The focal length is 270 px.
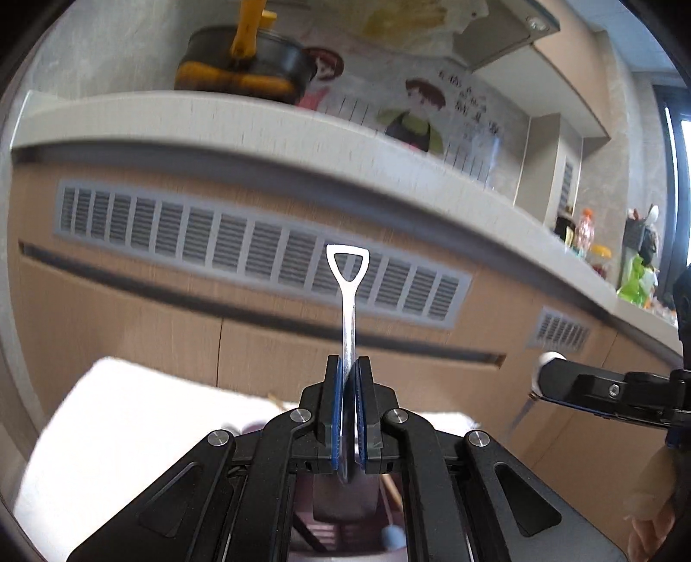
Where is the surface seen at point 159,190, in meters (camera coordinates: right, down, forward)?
(-0.202, -0.110, 0.219)

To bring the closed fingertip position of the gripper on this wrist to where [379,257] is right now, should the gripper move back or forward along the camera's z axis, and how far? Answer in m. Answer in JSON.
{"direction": "forward", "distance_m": 0.161}

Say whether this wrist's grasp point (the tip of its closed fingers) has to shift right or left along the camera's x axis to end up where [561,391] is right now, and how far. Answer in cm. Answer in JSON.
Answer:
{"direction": "right", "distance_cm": 9.6}

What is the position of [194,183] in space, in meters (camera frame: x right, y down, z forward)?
(-0.157, -0.113, 0.227)

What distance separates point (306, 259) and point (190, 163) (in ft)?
0.547

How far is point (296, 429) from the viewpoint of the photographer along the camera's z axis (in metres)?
0.072

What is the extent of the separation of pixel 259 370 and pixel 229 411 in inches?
2.60

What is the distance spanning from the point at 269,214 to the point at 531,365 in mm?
531

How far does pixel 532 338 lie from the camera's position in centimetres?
39.6

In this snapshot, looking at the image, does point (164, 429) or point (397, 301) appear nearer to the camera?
point (164, 429)

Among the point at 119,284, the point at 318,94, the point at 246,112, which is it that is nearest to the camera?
the point at 246,112

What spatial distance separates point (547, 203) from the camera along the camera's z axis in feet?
2.445

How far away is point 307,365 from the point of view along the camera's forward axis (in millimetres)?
320

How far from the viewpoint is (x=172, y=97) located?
0.551 ft

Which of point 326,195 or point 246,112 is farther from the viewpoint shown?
point 326,195

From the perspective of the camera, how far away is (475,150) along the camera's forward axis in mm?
820

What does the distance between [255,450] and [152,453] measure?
0.226 meters

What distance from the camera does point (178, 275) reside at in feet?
0.829

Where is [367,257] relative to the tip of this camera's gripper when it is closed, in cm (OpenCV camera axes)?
(1.4, -5.8, 4.3)

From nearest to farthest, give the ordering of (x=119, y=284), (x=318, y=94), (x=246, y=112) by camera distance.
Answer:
(x=246, y=112)
(x=119, y=284)
(x=318, y=94)

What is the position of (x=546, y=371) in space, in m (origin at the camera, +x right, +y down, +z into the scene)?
(0.090, 0.035, 0.091)

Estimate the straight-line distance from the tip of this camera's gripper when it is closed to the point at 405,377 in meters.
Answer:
0.255

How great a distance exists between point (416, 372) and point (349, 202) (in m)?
0.246

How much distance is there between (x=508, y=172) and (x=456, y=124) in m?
0.311

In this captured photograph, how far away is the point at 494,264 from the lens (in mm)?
326

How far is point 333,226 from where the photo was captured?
0.272 m

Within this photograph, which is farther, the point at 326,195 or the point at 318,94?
the point at 318,94
